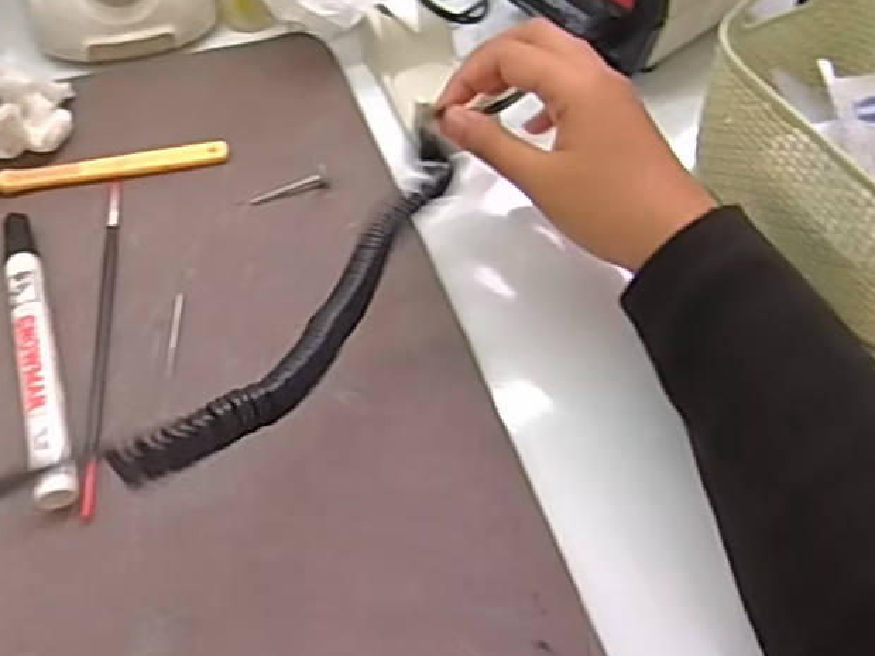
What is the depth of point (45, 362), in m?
0.387
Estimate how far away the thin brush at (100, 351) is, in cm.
40.5
